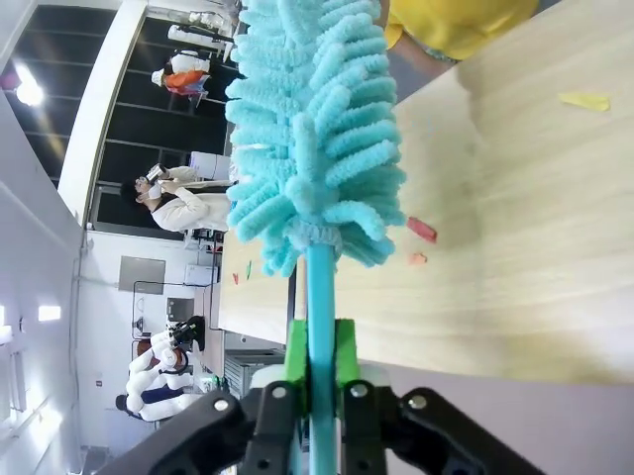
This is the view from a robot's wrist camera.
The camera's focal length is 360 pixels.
checking depth order, the spot at pixel [33, 324] or the spot at pixel [434, 112] nearer the camera? Answer: spot at pixel [434, 112]
What's the range from the camera to the spot at pixel [445, 133] (cm)? Number only. Answer: 22.0
How far back from the lens is the spot at pixel [356, 33] (cm)? Number only. Answer: 12.5
Give me the depth of the spot at pixel [469, 161]. I need it in cm. Number only. Answer: 20.1
Work out how far the spot at pixel [136, 253] is from the camera's viewpoint. I need it in cm. Number only. Answer: 561.4
How much distance separates the camera from the spot at pixel [234, 274] (cm)? Number only. Answer: 62.1
For the log: distance between the spot at pixel [434, 112] and the spot at pixel [33, 324] (cm)? Number only. Answer: 433.5
distance from the spot at pixel [469, 161] to the spot at pixel [356, 33] (cm)? Number only. Answer: 11.3
